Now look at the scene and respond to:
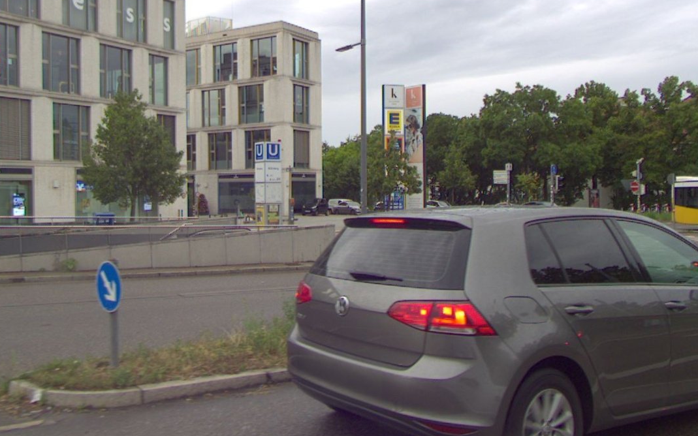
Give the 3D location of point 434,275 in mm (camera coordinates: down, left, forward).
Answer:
(265, -401, 3258)

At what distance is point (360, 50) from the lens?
18.6 metres

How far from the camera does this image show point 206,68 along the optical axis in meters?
58.8

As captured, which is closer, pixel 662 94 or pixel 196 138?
pixel 196 138

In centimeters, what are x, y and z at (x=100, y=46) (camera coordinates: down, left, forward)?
(-1056, 1582, 3893)

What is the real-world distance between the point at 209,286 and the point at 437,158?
235 feet

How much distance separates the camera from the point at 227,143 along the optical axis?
5858cm

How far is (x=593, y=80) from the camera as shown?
8393 cm

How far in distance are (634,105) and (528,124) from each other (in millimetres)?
19499

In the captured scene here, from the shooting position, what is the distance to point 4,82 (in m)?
32.7

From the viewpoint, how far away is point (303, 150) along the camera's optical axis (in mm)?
59510

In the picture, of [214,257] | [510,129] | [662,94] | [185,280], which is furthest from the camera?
[662,94]

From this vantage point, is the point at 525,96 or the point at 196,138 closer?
the point at 196,138

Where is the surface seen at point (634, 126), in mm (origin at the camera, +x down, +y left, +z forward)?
(-10154, -31979, 79164)

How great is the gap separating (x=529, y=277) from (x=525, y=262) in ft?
0.36

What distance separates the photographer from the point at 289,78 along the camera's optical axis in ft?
187

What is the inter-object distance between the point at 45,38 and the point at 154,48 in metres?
8.70

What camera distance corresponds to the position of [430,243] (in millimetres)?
3349

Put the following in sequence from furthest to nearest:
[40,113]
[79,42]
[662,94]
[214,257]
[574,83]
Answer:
[574,83], [662,94], [79,42], [40,113], [214,257]

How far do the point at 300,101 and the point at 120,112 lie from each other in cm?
3268

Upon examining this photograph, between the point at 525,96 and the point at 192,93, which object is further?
the point at 525,96

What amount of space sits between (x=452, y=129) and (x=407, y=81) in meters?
31.6

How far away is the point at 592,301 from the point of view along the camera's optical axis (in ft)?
12.6
